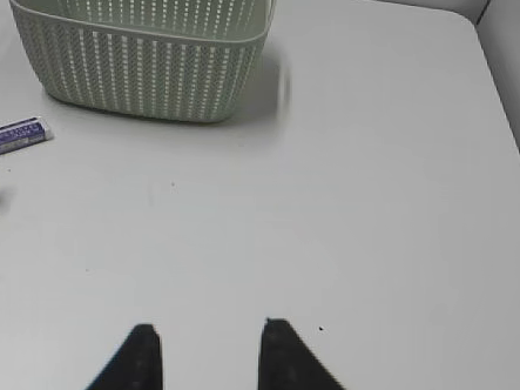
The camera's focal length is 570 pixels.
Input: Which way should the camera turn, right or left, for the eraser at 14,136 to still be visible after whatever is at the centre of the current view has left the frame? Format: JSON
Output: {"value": "left"}
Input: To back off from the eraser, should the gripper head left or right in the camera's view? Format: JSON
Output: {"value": "right"}
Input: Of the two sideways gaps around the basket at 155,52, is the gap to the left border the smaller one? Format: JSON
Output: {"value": "yes"}
